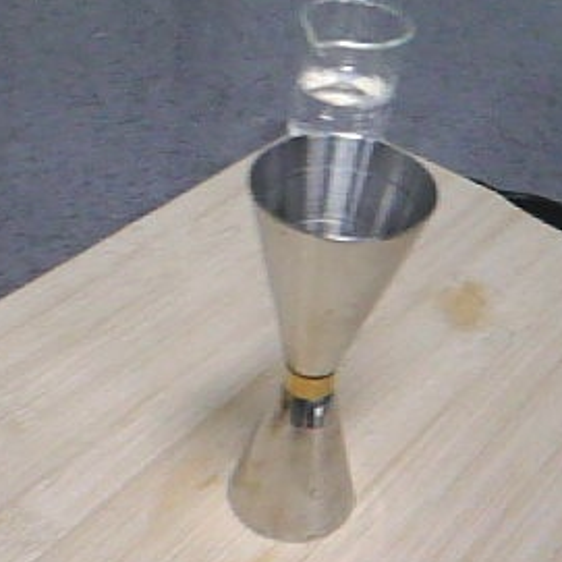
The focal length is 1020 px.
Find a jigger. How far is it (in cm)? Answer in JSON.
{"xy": [345, 204], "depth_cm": 27.2}
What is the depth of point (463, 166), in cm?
51.7
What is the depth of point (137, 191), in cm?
47.2
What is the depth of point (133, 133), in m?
0.51
